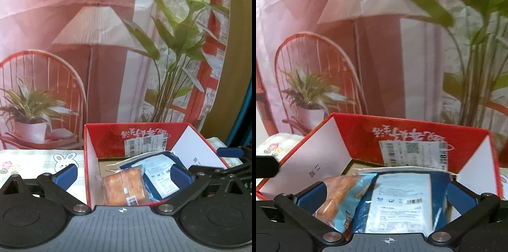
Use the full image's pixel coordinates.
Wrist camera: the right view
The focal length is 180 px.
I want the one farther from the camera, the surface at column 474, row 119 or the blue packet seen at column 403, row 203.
the surface at column 474, row 119
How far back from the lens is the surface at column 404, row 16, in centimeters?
34.2cm
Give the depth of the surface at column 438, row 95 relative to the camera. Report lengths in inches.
17.0in
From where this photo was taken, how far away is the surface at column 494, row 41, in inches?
11.8in
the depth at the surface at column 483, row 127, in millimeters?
423mm
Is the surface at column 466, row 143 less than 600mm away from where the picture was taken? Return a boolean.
true
